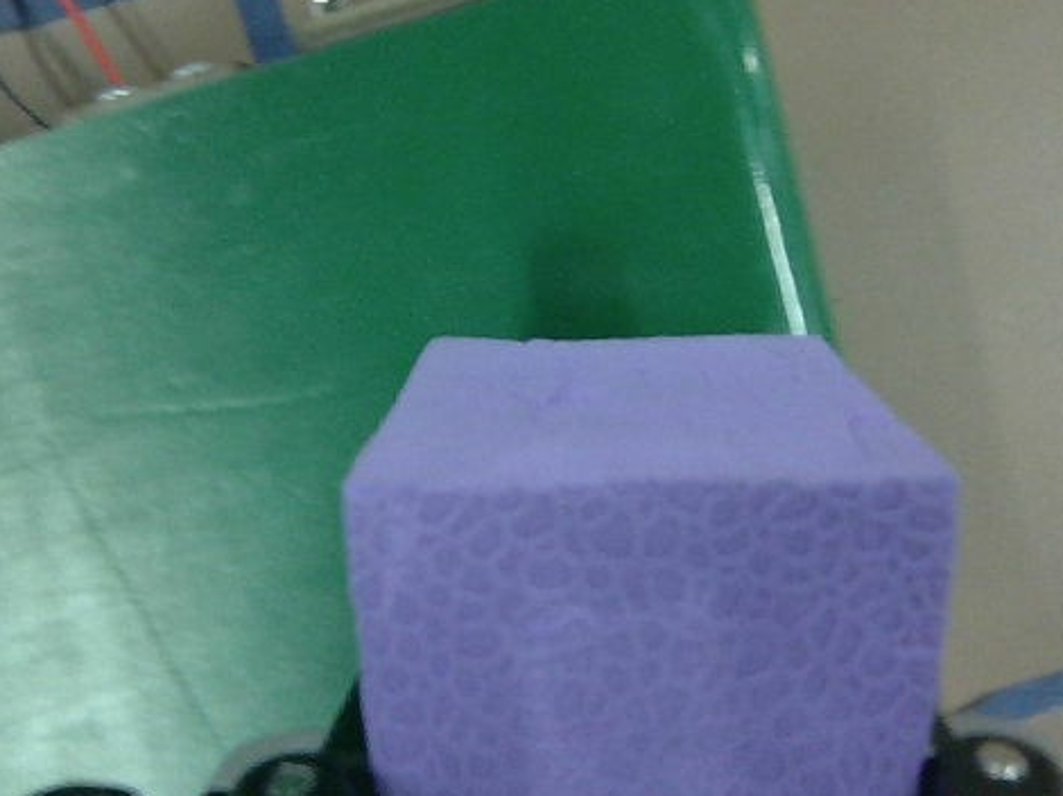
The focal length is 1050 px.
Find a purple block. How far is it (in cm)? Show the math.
Location: (650, 564)
Edge pixels: (353, 580), (948, 580)
Size in the image = 948 − 353 = 595 px
Actual size ≈ 6.1 cm
Depth = focal length × actual size ÷ size in the image = 1050 × 6.1 ÷ 595 = 10.8 cm
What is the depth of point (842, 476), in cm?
10.5
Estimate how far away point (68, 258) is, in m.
0.183
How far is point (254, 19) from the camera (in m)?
0.246
